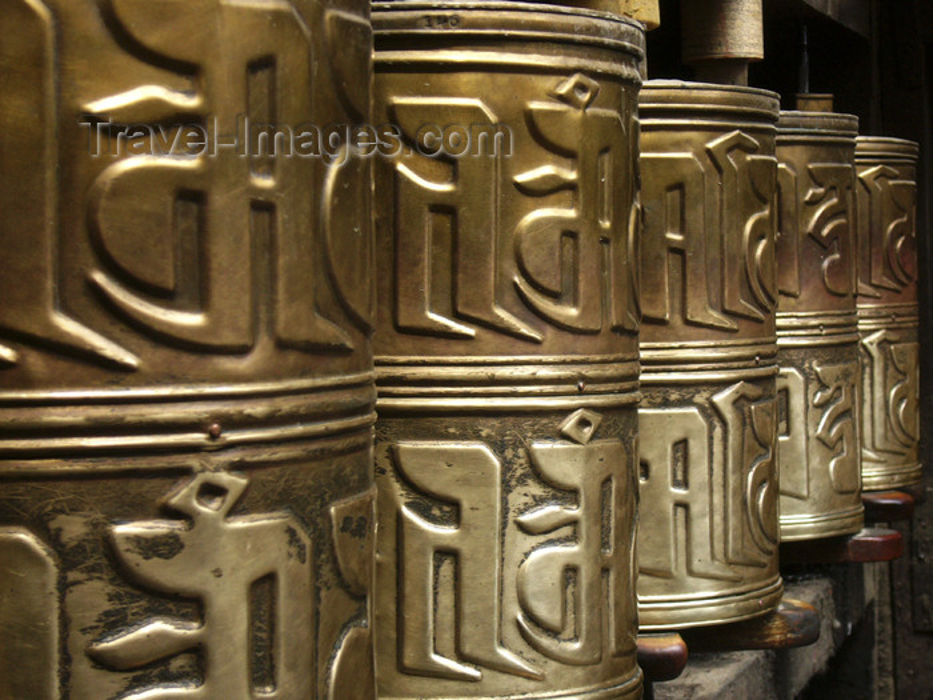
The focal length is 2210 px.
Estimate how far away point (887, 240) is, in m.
2.43
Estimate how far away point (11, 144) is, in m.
1.20
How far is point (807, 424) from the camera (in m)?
2.10
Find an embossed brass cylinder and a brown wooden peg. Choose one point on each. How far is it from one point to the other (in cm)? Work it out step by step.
Embossed brass cylinder: pixel (707, 358), depth ≈ 175.8 cm
Brown wooden peg: pixel (847, 548), depth ≈ 223.3 cm
Gap across the image ≈ 27.4 cm
Depth gap = 223.3 - 175.8 = 47.5 cm
Total distance = sqrt(gap across the image^2 + depth gap^2) = sqrt(27.4^2 + 47.5^2) = 54.8 cm
